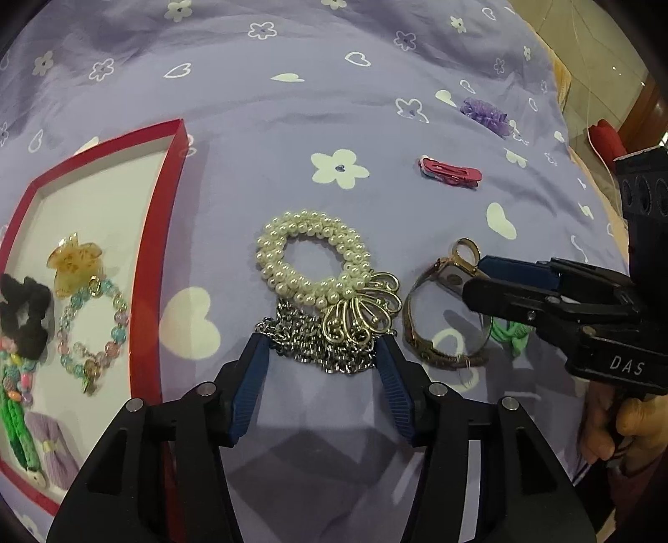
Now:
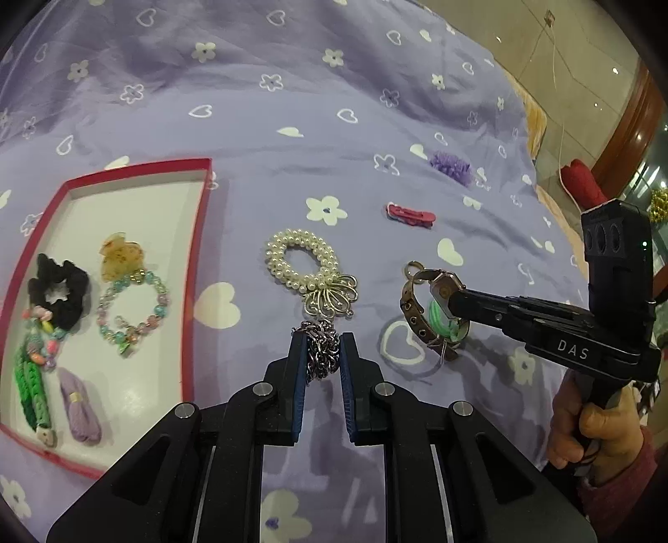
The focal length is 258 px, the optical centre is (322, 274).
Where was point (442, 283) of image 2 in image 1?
moved
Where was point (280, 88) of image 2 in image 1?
[273, 35]
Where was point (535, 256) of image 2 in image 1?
[582, 225]
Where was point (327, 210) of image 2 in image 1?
[340, 168]
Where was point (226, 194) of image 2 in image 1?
[204, 160]
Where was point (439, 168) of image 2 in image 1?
[473, 116]
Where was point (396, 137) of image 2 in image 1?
[418, 81]
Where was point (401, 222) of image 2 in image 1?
[439, 181]
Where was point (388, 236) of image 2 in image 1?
[425, 200]
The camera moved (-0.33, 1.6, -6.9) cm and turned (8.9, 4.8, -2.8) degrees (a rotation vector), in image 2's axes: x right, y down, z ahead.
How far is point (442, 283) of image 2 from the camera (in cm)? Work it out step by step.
Same point in image 1: it moved, so can't triangulate
Depth by eye: about 17.3 cm
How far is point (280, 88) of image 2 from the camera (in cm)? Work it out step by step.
Same point in image 1: (273, 35)
Lens distortion: too large to triangulate
Depth by eye: about 36.4 cm
